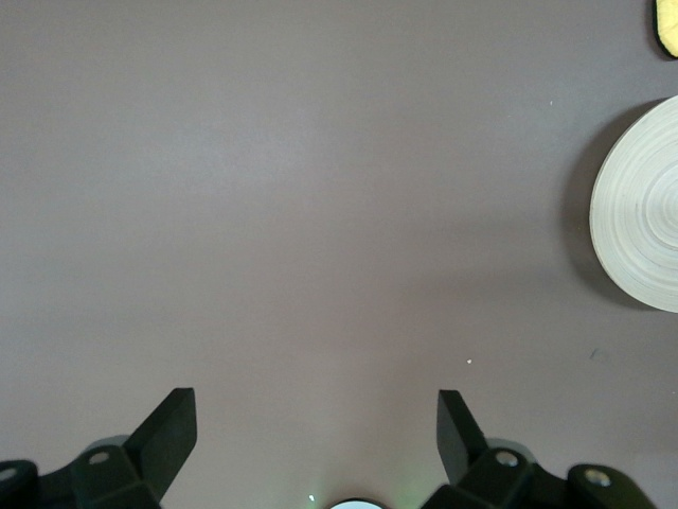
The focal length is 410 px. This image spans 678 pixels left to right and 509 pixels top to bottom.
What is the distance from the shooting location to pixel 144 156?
612 mm

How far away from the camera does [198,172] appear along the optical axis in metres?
0.611

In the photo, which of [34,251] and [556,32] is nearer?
[556,32]

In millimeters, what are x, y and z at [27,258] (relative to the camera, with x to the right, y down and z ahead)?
(-508, -1, 655)

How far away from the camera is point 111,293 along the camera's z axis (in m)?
0.656

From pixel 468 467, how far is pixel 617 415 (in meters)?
0.682

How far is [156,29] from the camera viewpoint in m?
0.577

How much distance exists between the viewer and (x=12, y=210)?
2.104 feet

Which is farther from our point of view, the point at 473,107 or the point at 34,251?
the point at 34,251

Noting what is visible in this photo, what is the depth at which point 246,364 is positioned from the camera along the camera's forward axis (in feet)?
2.176

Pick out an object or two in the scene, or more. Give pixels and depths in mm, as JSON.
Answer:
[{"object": "plate", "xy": [641, 207], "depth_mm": 561}]

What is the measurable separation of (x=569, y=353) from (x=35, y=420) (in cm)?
89.8

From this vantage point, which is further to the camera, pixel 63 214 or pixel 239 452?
pixel 239 452

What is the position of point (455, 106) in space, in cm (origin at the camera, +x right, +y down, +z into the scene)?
(15.7, -21.3, 57.0)

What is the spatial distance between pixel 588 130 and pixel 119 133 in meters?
0.677

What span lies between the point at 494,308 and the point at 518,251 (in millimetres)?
91

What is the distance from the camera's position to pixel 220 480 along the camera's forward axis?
70.8 centimetres

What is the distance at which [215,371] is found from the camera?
0.669 metres
